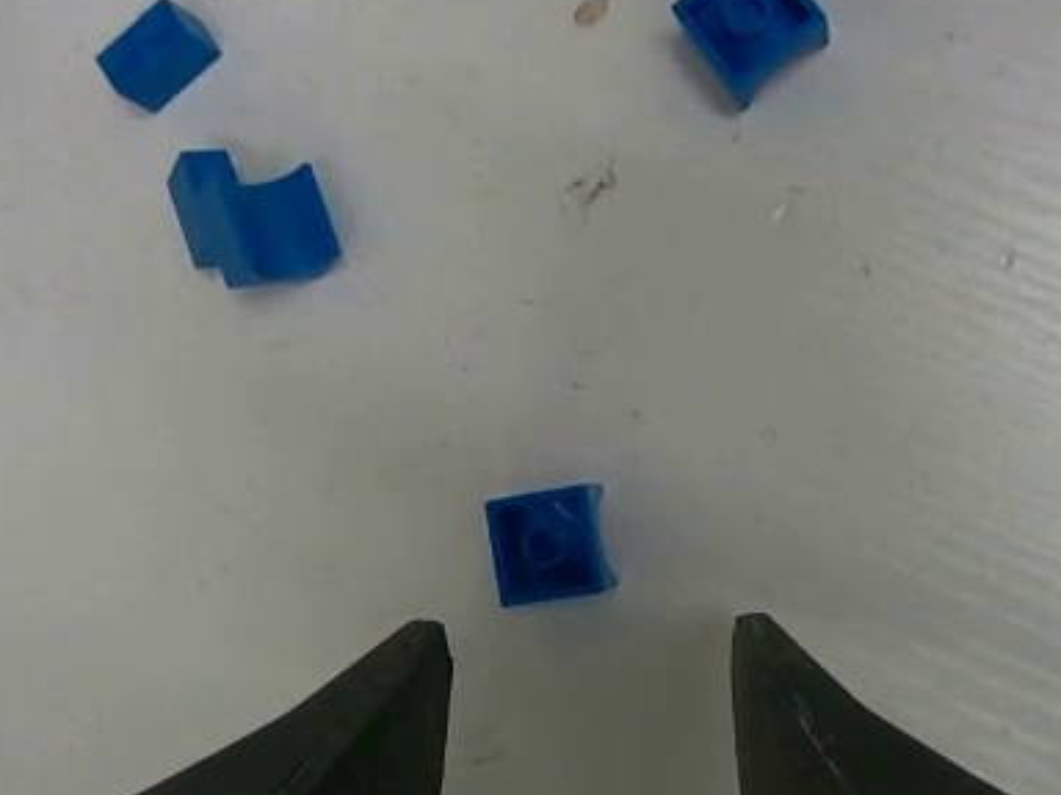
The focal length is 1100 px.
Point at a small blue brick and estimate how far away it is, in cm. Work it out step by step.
Location: (545, 534)
Edges: (492, 554), (598, 537)
Apparent size = sqrt((598 - 492)^2 + (554 - 537)^2) = 107 px
True size: about 1.6 cm
Distance = focal length * true size / apparent size = 1100 * 1.6 / 107 = 16.4 cm
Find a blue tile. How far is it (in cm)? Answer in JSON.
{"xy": [752, 20], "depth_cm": 15.1}
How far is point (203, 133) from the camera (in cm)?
17.9
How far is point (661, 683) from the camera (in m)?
0.163
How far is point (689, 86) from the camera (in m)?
0.160
